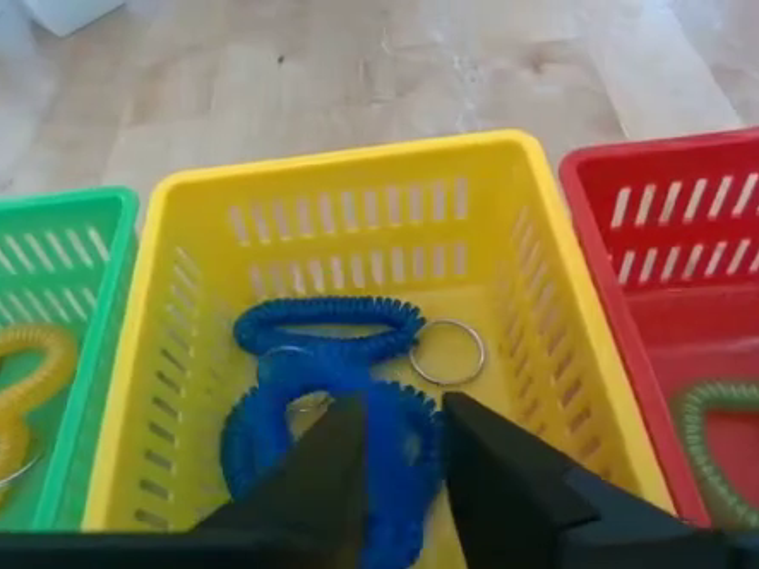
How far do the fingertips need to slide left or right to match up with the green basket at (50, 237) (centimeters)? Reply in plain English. The left/right gap between the gripper fingers and the green basket at (50, 237) measures 10.5 centimeters to the left.
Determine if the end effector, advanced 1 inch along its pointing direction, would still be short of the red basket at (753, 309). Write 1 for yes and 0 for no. 1
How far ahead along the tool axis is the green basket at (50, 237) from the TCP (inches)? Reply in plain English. The approach depth from the fingertips to the green basket at (50, 237) is about 3.1 inches.
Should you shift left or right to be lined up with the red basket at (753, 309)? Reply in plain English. The red basket at (753, 309) is positioned to the gripper's right.
